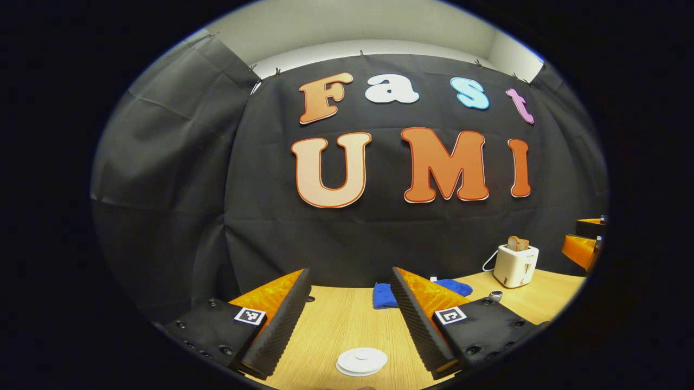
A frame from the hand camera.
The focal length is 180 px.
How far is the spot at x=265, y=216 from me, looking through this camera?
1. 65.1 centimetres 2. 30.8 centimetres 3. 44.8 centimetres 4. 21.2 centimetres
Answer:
1
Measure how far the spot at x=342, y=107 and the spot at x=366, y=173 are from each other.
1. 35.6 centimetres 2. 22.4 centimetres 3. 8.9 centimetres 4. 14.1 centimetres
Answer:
1
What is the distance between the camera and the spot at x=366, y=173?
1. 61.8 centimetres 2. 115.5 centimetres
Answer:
1
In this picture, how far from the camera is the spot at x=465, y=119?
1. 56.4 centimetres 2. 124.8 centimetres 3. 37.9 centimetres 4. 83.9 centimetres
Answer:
1
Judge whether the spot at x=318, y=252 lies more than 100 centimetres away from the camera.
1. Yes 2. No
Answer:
2
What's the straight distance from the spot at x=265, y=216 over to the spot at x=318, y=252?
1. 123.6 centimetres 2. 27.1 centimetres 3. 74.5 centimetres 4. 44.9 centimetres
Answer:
2
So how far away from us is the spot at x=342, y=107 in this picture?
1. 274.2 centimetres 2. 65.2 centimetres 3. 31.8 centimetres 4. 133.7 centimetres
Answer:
2
